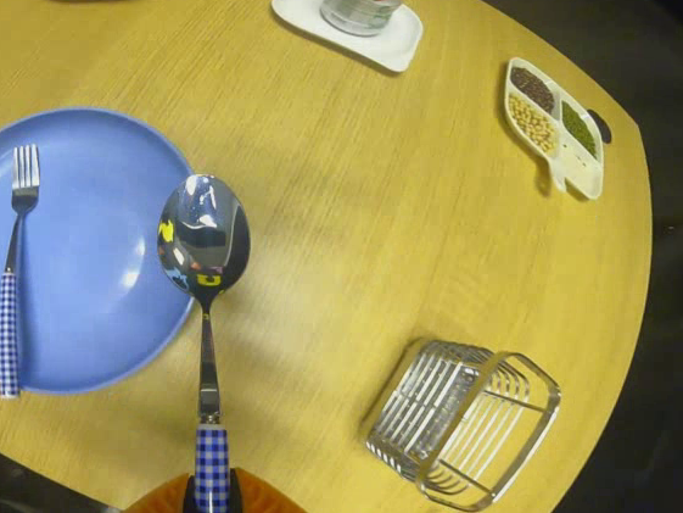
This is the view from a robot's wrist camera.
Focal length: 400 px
Prompt: What's the extra depth of the blue plate at x=90, y=279 beyond the spoon at x=205, y=267?
Response: 0.072 metres

Prompt: What's the extra depth of the spot at x=378, y=288 beyond the spot at x=212, y=255?
Response: 0.144 metres

Prompt: What's the extra depth of the spot at x=493, y=245 beyond the fork at x=10, y=321?
Response: 0.170 metres

Prompt: From the spot at x=33, y=494, how far is the spot at x=212, y=255?
Response: 0.399 metres

Prompt: What distance separates the spot at x=346, y=155 from the camera?
Response: 0.306 metres

